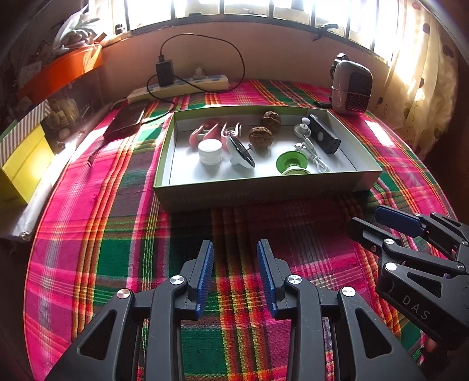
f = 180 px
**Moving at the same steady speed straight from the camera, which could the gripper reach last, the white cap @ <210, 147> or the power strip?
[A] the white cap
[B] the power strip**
[B] the power strip

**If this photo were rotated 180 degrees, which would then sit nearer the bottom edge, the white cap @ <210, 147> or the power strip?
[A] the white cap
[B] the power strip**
[B] the power strip

